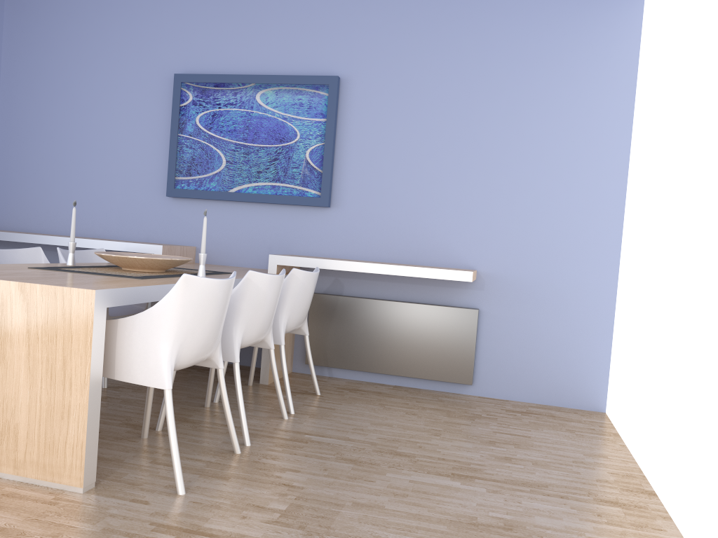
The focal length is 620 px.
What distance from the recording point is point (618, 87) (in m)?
3.92

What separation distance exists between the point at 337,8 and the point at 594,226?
2.30m

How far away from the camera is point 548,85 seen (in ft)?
13.2

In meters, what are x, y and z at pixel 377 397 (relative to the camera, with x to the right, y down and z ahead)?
(0.12, 0.81, 3.90)

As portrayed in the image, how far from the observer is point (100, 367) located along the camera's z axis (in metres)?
2.21

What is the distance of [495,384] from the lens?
13.6 ft

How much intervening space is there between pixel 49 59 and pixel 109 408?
3114mm

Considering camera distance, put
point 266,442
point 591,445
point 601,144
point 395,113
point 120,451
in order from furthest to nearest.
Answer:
point 395,113, point 601,144, point 591,445, point 266,442, point 120,451

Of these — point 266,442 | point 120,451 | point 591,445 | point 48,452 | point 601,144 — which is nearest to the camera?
point 48,452

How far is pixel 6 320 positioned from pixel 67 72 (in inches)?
129

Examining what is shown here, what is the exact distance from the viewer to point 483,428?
11.1 feet

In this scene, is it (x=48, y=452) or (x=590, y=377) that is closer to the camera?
(x=48, y=452)

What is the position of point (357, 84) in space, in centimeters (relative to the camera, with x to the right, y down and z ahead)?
(-1, -128, 431)

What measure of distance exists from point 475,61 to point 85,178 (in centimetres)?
306

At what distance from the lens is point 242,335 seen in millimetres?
2883

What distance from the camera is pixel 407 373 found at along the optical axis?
4.19 metres

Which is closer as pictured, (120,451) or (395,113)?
(120,451)

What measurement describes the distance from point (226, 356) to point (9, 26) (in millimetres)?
3841

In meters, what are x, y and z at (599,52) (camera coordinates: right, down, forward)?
(1.53, -1.37, 3.94)

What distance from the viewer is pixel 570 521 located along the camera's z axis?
2266 millimetres

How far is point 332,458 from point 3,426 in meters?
1.29

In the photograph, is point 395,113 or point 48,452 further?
point 395,113

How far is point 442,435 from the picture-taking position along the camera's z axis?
3207 mm
